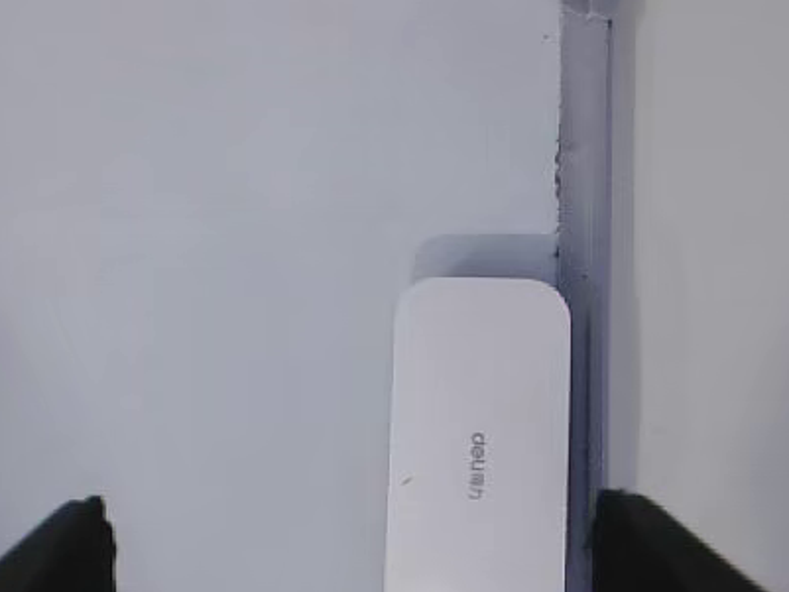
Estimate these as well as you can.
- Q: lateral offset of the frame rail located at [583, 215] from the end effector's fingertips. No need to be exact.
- For the frame rail located at [583, 215]: 0.09 m to the right.
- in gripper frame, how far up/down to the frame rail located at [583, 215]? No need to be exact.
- The TCP, moving up or down in the tool frame to center on the frame rail located at [583, 215], needs to go 0.03 m down.
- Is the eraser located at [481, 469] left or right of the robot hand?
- Pretty sure it's right.
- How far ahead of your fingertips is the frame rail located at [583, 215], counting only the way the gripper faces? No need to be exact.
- 0.25 m ahead.
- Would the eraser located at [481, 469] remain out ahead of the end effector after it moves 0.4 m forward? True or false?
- False
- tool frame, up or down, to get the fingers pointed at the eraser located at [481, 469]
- In the gripper's own frame, pointing straight at the eraser located at [481, 469] requires the gripper to move down.
